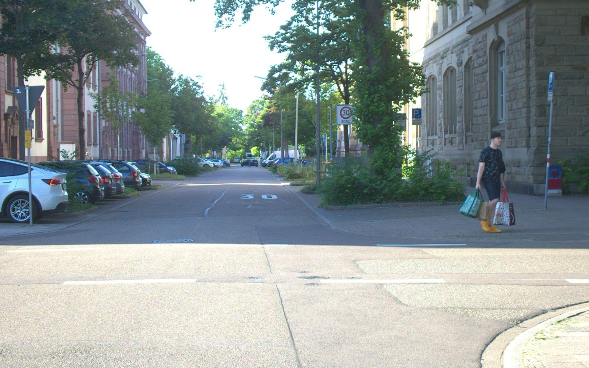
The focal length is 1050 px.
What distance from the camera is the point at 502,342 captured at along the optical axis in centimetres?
905

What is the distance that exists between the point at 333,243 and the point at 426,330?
8707mm

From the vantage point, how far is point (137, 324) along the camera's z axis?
9551mm

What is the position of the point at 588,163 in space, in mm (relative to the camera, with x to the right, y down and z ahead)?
(8814, -505, 31316)

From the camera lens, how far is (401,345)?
8595mm

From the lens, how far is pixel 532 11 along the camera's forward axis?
32311 millimetres

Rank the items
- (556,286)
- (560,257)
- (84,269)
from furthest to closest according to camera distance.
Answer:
(560,257)
(84,269)
(556,286)

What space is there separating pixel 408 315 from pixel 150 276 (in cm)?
401

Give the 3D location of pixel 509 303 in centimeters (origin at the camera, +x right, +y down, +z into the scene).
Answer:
(229, 130, 1114)

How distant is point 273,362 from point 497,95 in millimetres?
30540

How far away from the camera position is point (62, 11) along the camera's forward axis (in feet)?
108

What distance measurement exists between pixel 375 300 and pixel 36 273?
4.96m

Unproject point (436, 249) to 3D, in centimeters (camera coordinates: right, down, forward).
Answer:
(238, 113, 1735)

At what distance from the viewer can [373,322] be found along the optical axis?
32.0 ft

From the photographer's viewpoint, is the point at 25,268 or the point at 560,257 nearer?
the point at 25,268

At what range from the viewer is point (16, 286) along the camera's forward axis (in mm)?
12407

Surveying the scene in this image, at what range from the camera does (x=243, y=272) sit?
1364 cm

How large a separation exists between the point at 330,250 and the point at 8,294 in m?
6.34

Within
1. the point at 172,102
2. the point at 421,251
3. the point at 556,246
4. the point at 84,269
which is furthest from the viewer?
the point at 172,102

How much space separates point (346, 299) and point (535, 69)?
880 inches

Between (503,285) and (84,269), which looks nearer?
(503,285)

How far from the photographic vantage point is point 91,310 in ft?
33.9

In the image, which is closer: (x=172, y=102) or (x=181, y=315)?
(x=181, y=315)
